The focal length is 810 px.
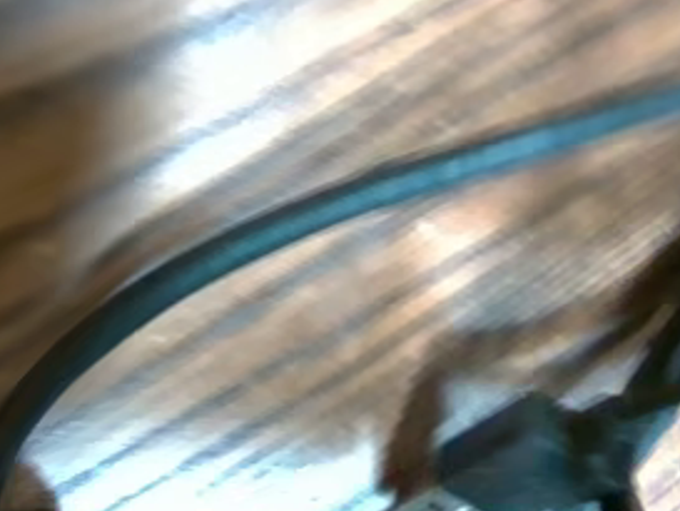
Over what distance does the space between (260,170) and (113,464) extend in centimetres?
3.9

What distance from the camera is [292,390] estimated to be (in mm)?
102

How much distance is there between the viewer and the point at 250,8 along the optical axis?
0.086m

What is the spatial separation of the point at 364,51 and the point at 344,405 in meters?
0.045

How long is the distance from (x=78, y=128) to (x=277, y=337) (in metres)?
0.035

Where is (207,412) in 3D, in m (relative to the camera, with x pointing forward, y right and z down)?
(0.097, -0.016, 0.019)

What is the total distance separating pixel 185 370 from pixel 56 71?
0.120 ft

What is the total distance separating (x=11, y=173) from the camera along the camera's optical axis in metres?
0.080

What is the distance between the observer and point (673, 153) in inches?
4.75

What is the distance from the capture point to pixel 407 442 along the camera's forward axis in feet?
0.371

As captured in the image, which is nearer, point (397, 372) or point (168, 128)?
point (168, 128)

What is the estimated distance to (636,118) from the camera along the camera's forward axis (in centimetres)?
11.5

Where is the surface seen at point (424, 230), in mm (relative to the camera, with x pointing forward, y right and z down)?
(104, 11, -3)

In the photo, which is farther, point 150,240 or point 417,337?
point 417,337

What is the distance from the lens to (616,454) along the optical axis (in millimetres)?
108

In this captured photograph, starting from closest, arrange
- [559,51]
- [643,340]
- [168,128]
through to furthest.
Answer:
[168,128] < [559,51] < [643,340]

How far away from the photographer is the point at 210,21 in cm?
8.5

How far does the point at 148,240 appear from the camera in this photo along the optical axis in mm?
88

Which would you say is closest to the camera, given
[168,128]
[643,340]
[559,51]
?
[168,128]

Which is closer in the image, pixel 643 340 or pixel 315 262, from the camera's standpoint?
pixel 315 262

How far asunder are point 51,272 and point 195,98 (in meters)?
0.024

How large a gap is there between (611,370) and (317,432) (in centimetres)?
5.1

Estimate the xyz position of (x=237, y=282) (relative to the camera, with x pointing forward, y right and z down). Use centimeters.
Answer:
(9.4, -1.2, 0.3)
